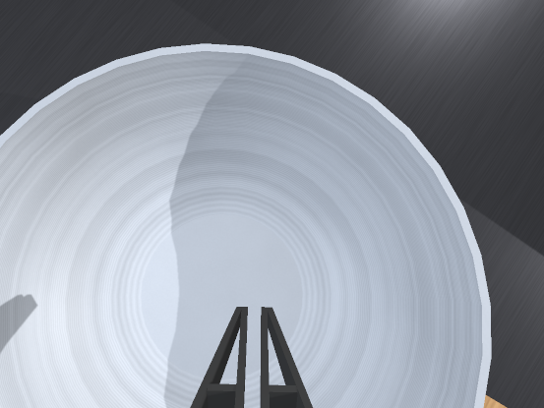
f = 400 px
**Question:** How far off is the point at [504, 160] from whoever took this picture?
**Answer:** 21.8 centimetres.

**Question:** Figure out whether the bowl at [197, 229] or the point at [398, 189] is nearer the camera.
**Answer:** The point at [398, 189].

**Question:** Relative to the camera, is the point at [237, 29] nearer than the point at [122, 99]? Yes or no?
**Answer:** No.

**Question:** Can you tell how far the point at [123, 273] is from the camera?
**Answer:** 19.7 centimetres.

**Question:** Between the point at [504, 160] and the bowl at [197, 229], what's the distance?
**Answer:** 16.6 centimetres.

